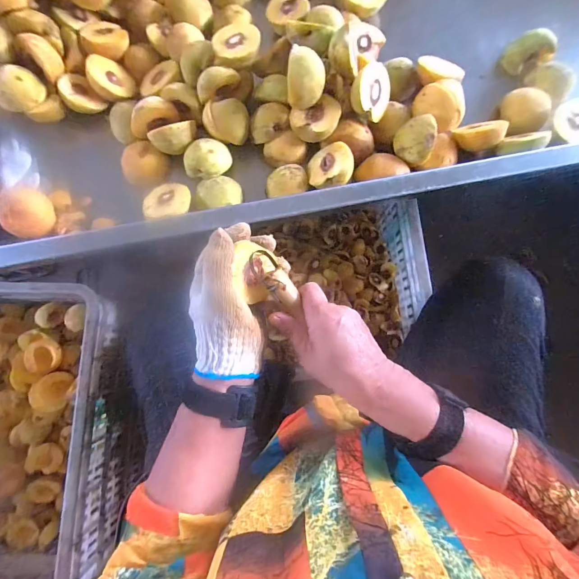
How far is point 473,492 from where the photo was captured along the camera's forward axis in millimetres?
232

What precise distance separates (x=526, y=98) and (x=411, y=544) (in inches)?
20.07

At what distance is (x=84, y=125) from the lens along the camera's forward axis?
492mm

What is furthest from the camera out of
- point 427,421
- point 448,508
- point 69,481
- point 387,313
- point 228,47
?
point 387,313

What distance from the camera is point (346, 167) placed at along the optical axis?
0.39 m

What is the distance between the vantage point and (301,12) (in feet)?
1.48

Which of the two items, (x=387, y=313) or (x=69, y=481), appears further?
(x=387, y=313)

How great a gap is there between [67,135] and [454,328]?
61.1cm

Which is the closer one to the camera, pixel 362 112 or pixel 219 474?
pixel 219 474

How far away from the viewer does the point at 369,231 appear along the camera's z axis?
28.85 inches

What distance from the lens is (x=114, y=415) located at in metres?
0.65

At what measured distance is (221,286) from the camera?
267mm

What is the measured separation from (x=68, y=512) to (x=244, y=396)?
0.44m

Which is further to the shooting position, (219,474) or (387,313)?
(387,313)

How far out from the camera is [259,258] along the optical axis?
30.4 cm

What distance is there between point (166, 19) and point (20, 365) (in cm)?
60.4

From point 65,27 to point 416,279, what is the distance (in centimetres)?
62.1

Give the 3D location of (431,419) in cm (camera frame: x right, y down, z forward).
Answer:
(11.3, 10.3, 26.5)

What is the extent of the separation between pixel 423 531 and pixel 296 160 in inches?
15.64

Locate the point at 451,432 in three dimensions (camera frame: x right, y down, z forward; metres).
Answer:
(0.127, 0.112, 0.262)

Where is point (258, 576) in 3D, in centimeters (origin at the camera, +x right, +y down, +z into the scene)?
(-1.8, 17.1, 19.9)

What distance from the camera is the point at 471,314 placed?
44.8 cm

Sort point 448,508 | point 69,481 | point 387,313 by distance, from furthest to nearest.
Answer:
point 387,313 > point 69,481 > point 448,508
